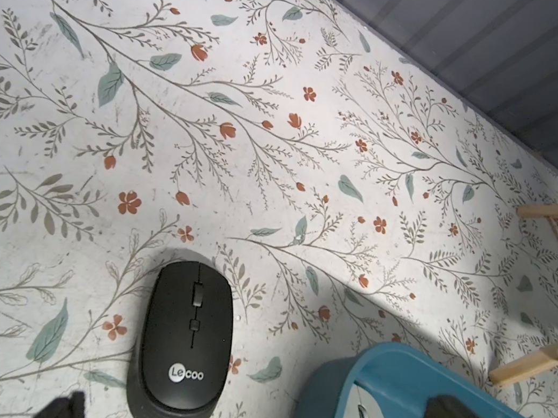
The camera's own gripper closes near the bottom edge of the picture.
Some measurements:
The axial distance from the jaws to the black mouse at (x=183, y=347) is 9.4 cm.
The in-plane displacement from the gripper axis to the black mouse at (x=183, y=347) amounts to 3.9 cm to the left and 7.7 cm down.
